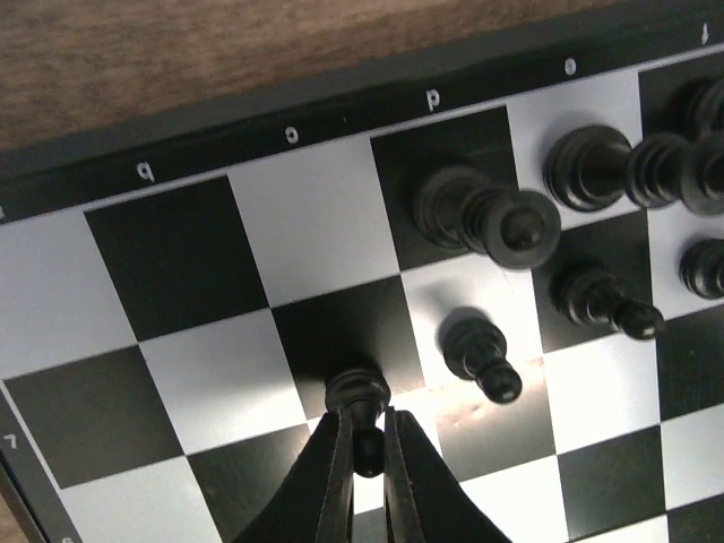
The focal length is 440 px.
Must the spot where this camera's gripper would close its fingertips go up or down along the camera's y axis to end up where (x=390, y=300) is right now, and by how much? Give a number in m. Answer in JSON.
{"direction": "up", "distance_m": 0.029}

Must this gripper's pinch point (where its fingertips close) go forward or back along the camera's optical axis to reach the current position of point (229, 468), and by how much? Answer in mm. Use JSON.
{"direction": "forward", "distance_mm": 18}

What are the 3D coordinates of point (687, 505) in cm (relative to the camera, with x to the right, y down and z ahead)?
(9.8, 7.0, 13.4)

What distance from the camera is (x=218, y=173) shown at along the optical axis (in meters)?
0.095

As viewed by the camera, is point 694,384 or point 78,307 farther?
point 694,384

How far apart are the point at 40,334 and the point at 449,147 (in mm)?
101

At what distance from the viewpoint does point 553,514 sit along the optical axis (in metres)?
0.129

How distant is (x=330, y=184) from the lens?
0.098m

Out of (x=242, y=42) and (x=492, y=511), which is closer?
(x=242, y=42)

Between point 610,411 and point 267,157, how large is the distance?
11.2 centimetres

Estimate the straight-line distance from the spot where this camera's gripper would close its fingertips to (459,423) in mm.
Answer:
33

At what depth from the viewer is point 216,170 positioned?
9.5 centimetres

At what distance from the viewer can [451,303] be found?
0.109 meters

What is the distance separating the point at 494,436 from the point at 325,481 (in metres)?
0.071

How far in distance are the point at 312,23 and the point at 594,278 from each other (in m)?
0.091

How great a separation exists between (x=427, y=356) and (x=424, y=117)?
5.7 centimetres

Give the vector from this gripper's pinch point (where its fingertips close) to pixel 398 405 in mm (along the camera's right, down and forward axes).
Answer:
(8, -1, 19)

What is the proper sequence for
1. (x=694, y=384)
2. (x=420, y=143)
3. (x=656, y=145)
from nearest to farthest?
(x=656, y=145)
(x=420, y=143)
(x=694, y=384)

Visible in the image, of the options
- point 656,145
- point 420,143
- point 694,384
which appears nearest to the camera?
point 656,145

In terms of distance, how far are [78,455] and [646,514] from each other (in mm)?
161

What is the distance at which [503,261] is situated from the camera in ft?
0.221

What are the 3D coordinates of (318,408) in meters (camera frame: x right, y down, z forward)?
(-0.012, 0.034, 0.112)

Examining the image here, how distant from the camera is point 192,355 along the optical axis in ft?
0.343

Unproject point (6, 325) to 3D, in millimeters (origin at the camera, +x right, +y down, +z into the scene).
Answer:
(-80, 11, 98)

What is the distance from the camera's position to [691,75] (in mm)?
101

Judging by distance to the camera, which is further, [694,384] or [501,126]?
[694,384]

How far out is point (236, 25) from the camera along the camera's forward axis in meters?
0.103
